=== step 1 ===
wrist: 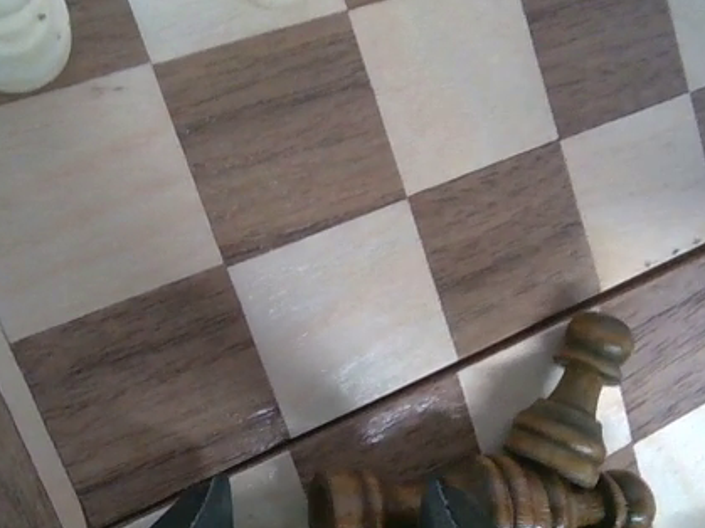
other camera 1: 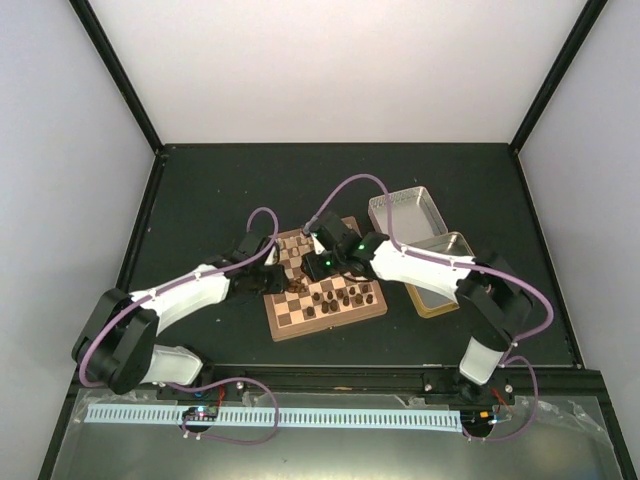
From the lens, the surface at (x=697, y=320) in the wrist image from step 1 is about 0.129 m away.
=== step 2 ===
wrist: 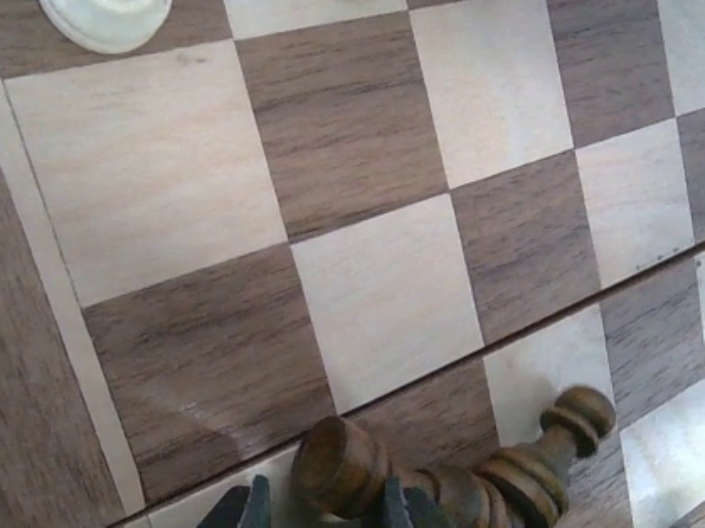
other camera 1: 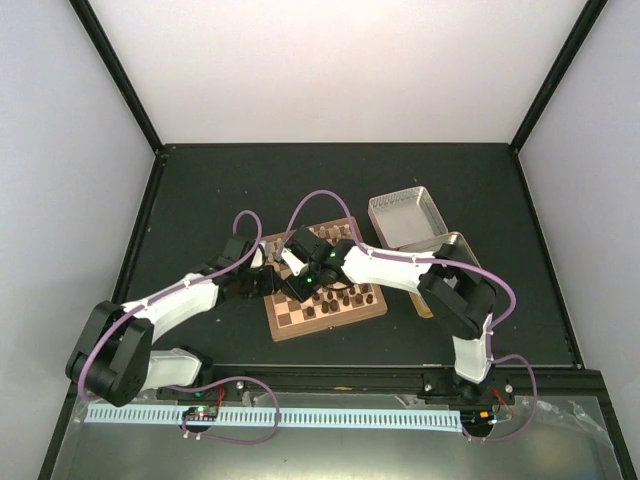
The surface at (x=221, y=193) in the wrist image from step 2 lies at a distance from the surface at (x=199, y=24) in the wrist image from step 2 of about 0.023 m.
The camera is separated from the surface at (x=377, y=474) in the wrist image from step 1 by 0.105 m.
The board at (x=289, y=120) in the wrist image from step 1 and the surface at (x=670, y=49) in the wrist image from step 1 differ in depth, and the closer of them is the board at (x=289, y=120) in the wrist image from step 1.
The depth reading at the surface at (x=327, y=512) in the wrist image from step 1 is 0.092 m.
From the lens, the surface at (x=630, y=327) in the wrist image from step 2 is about 0.136 m away.
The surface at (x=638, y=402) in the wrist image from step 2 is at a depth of 0.139 m.
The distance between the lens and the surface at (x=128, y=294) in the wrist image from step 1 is 0.090 m.
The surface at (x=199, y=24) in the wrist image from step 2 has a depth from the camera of 0.090 m.
